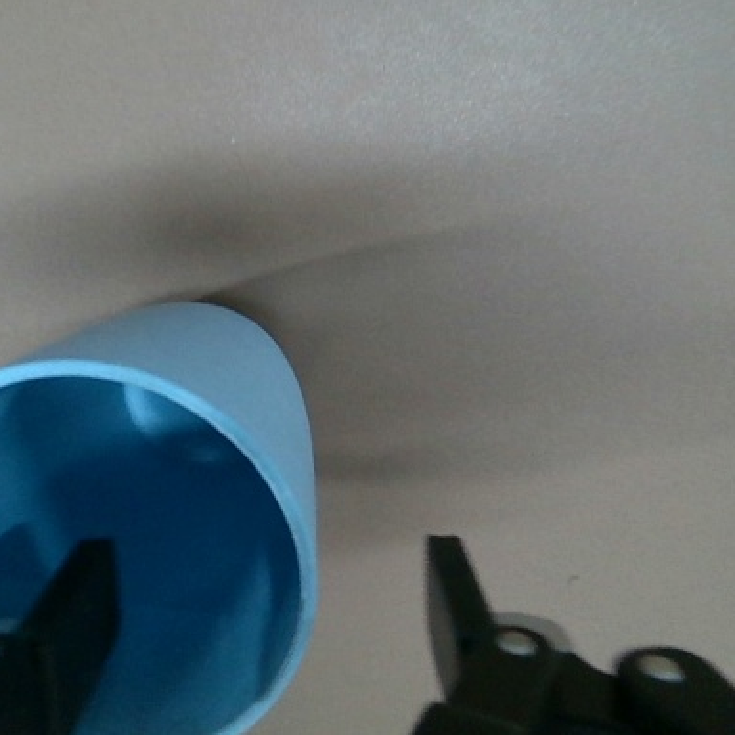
cup visible - Y
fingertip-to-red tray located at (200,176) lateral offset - Not in view
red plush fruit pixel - Not in frame
